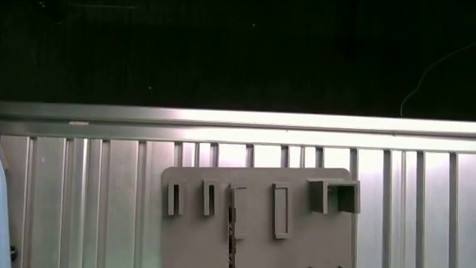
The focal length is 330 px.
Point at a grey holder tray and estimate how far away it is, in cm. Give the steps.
Position in the image: (294, 234)
Endpoints: (162, 254), (353, 254)
Size in pixels = 353 - 162 = 191 px
Real size ≈ 20.8 cm
Depth = focal length * real size / size in pixels = 330 * 20.8 / 191 = 35.9 cm
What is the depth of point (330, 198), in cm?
35.8
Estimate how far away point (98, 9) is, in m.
1.11
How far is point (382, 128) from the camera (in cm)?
36.8
